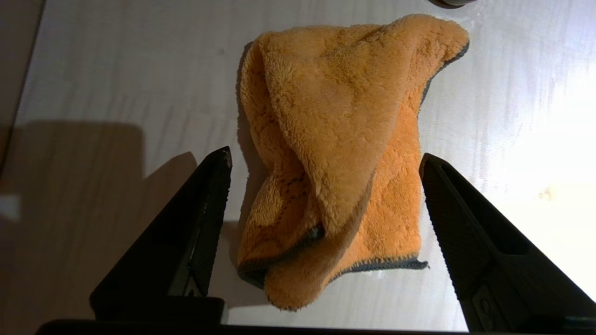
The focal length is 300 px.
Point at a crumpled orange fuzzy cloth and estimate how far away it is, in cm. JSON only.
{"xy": [335, 153], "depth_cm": 13.1}
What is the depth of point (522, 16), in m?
0.251
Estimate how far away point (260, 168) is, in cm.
18.2
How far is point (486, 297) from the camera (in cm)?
7.5
